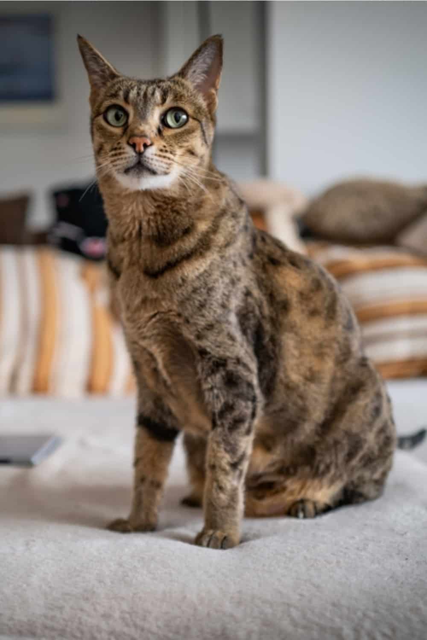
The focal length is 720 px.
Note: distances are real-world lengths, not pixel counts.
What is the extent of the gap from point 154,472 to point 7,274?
154cm

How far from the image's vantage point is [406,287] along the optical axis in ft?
8.34

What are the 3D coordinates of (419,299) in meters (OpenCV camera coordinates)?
(0.73, -0.07, 2.52)

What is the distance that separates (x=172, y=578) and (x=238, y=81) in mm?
3007

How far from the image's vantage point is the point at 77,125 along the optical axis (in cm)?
387

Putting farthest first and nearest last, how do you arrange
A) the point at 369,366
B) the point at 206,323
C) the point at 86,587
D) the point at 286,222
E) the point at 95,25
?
the point at 95,25 → the point at 286,222 → the point at 369,366 → the point at 206,323 → the point at 86,587

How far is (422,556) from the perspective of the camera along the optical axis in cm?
101

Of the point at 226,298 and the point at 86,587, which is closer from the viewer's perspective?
the point at 86,587

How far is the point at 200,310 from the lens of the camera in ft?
3.66

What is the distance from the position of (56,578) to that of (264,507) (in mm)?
462

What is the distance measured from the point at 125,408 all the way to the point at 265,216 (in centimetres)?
118

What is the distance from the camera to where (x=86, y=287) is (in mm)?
2625

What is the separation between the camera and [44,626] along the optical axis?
0.84 m

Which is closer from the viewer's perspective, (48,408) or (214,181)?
(214,181)

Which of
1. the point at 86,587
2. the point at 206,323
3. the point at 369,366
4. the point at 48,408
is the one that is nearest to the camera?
the point at 86,587

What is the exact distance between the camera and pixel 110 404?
6.96 feet

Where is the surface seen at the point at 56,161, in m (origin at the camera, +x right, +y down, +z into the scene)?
(-0.87, -0.87, 3.93)

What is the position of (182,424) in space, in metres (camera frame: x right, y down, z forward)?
(-0.05, 0.18, 1.24)

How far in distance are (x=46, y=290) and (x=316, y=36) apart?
1304 millimetres

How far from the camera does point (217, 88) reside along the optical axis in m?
1.15

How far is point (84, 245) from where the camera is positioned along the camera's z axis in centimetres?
290

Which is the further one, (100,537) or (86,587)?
(100,537)

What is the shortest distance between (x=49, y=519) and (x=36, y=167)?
3022 millimetres
